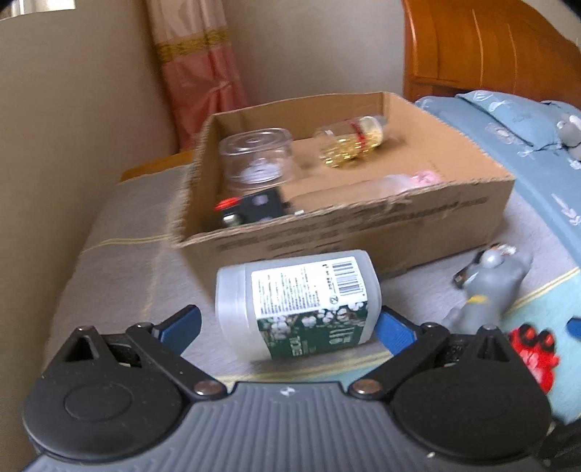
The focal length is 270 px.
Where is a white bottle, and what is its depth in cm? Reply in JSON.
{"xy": [277, 308], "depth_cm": 11.8}
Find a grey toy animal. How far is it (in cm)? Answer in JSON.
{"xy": [491, 281], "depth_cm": 13.4}
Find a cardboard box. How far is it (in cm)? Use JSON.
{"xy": [416, 227], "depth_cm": 16.3}
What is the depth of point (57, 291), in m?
0.263
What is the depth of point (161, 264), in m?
0.234
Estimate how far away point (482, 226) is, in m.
0.178
